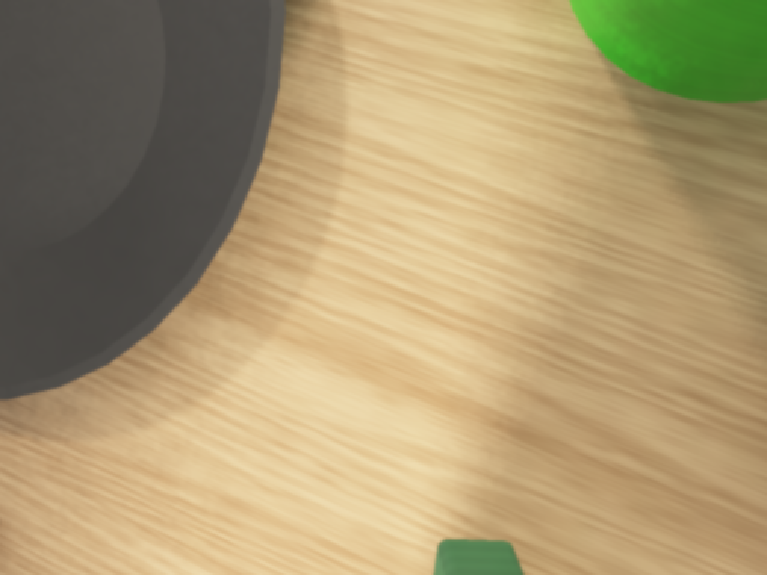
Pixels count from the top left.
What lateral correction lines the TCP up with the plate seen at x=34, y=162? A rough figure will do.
Left by 4 cm.
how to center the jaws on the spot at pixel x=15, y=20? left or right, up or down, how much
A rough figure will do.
Left by 4 cm; up by 7 cm.
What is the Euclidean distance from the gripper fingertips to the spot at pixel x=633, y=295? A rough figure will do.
11 cm.
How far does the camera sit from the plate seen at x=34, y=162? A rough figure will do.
17 cm.
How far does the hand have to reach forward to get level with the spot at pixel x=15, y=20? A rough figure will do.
11 cm.
